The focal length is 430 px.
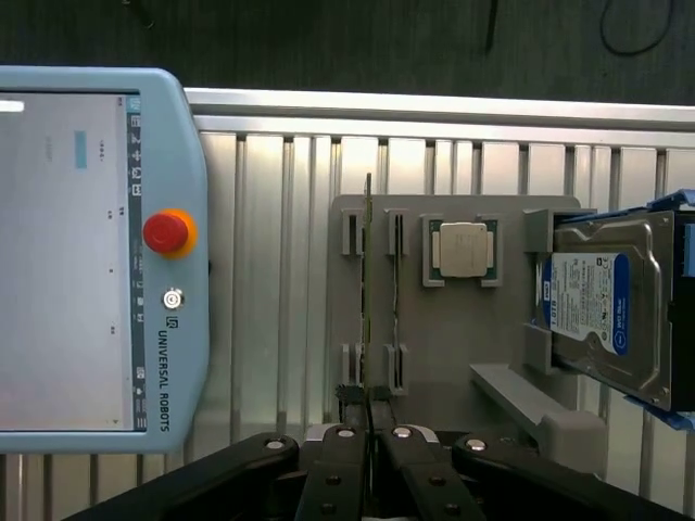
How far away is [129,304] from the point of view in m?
0.328

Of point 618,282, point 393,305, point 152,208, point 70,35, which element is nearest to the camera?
point 618,282

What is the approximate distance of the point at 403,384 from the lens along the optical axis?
13.27 inches

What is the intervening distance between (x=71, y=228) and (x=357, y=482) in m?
0.330

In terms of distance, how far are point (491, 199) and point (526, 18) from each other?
114.9 centimetres

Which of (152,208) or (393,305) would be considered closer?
(152,208)

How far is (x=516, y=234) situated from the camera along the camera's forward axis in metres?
0.356

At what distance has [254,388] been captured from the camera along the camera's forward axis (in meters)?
0.364

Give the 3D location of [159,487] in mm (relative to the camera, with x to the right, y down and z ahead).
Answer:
(-36, 42, 81)

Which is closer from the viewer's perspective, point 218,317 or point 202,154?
point 202,154

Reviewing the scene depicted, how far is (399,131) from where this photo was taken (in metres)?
0.360

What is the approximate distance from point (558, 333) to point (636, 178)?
0.165 meters

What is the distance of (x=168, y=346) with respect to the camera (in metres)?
0.326

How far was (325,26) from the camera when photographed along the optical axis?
3.911 ft

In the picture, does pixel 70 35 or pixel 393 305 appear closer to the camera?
pixel 393 305

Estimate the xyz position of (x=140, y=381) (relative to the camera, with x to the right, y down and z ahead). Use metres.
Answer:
(-0.161, 0.091, 0.332)

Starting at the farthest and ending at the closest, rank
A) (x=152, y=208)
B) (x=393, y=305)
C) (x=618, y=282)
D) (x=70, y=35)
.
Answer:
(x=70, y=35) > (x=393, y=305) > (x=152, y=208) > (x=618, y=282)

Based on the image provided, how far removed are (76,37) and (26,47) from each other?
0.140 m

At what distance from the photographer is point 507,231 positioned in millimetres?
356

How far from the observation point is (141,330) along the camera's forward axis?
32.9 centimetres

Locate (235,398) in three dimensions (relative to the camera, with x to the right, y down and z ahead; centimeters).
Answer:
(-9.6, 11.5, 36.6)

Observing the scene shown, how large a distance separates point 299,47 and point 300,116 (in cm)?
96.2

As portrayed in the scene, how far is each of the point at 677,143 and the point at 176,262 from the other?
0.428 metres
